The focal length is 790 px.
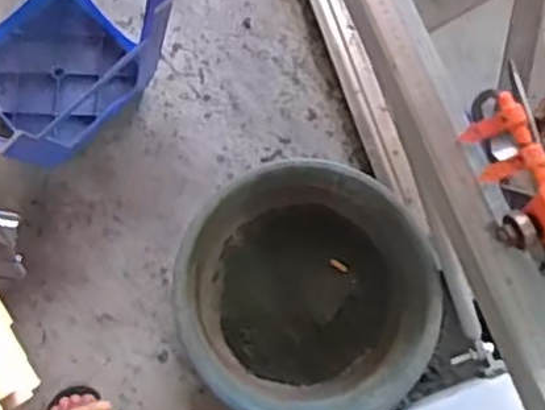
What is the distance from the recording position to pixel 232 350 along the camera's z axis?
135.8 cm

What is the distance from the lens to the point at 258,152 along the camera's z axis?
4.584 ft

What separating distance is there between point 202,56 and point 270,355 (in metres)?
0.531

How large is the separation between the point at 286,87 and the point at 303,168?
8.29 inches

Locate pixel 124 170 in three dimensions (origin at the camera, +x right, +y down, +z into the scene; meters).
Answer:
(-0.264, -0.061, 1.389)

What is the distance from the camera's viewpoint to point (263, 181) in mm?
1269

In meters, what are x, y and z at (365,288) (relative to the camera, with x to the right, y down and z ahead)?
(0.151, 0.135, 1.383)

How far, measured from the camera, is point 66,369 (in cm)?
131.7

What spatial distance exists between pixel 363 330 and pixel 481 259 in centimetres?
61.7

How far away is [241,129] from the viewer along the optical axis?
1.396 meters

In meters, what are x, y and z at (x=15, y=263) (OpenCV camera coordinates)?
(-0.400, 0.091, 1.206)

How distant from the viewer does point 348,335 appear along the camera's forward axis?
1382 mm

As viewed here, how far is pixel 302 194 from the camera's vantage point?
1.298 meters

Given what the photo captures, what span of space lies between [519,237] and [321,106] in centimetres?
70.4

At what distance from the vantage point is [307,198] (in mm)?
1300

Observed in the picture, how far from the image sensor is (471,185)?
77.9cm
